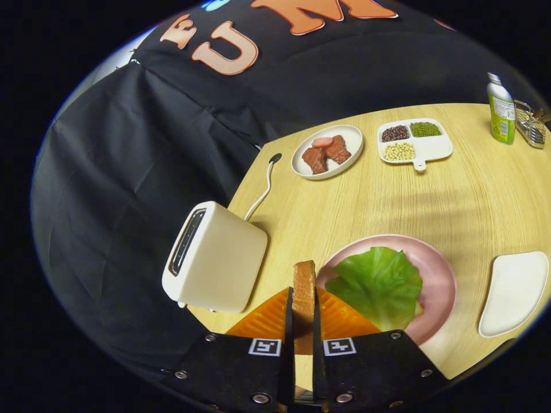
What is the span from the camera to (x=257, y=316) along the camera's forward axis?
95 millimetres

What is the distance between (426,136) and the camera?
0.891ft

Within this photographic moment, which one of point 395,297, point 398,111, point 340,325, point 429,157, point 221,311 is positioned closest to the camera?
point 340,325

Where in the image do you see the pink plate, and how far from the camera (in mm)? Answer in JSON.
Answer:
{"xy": [436, 275], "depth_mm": 150}

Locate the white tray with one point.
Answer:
(513, 292)

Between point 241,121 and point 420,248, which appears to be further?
point 241,121

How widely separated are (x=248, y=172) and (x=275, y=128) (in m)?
0.381

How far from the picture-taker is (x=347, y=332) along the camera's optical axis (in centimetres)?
7.0

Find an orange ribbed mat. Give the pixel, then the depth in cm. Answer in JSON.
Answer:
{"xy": [270, 318], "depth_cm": 9.3}

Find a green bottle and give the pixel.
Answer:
[500,111]

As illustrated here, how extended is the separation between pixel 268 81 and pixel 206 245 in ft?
2.439

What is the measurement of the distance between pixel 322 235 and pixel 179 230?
74.3cm

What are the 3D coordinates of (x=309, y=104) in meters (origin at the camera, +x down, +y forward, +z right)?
(-0.486, 0.659, 0.122)

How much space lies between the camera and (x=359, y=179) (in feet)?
1.172

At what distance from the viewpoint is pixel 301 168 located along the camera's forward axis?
49.3cm

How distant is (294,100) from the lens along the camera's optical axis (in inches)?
26.60

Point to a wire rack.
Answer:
[531,127]

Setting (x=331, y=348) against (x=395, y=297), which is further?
(x=395, y=297)

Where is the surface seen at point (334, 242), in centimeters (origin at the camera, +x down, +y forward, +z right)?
(7.3, 31.0, 10.2)

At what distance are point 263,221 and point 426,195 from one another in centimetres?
37.3

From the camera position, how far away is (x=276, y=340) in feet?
0.208

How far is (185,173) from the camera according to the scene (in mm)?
890

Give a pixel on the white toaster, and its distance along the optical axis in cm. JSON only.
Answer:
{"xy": [215, 257], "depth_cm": 30.7}
